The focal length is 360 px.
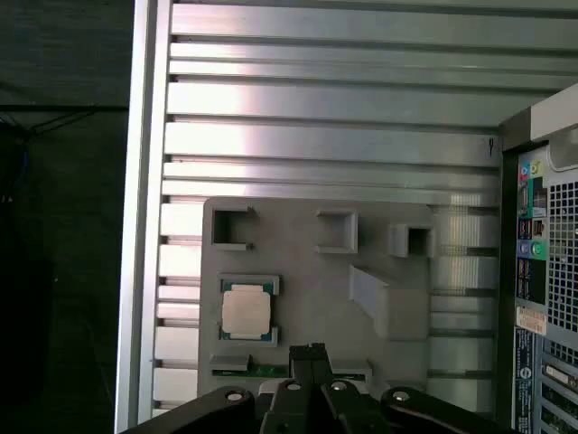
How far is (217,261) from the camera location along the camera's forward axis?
1.118 feet

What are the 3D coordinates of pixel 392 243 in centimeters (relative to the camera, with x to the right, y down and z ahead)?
(9.7, 2.1, 33.0)

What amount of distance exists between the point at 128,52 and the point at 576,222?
4.489 feet

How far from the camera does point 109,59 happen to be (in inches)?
48.59

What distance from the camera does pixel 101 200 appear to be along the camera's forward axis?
121.5cm

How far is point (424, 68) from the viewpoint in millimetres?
354

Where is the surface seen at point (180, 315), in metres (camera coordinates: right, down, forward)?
(-0.104, 0.092, 0.347)

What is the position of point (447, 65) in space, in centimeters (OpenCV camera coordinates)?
(15.9, -15.4, 35.3)

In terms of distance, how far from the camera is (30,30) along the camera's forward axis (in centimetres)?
124.0

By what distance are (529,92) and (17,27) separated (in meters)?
1.577

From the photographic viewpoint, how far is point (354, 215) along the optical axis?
0.992 ft

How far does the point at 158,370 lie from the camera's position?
34.5cm

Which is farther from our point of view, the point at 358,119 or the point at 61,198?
the point at 61,198

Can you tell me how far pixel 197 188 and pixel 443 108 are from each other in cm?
25.5

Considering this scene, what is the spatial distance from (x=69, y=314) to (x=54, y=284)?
11.4 centimetres

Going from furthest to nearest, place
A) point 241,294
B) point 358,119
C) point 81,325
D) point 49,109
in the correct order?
point 81,325 → point 49,109 → point 358,119 → point 241,294

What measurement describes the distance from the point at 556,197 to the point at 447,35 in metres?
0.188

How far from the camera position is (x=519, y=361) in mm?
328

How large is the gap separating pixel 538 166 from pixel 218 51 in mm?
314

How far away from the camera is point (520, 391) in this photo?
32.8 centimetres

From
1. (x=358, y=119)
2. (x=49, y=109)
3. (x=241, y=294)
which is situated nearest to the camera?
(x=241, y=294)

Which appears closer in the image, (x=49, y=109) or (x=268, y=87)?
(x=268, y=87)

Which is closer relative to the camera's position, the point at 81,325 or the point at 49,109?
the point at 49,109
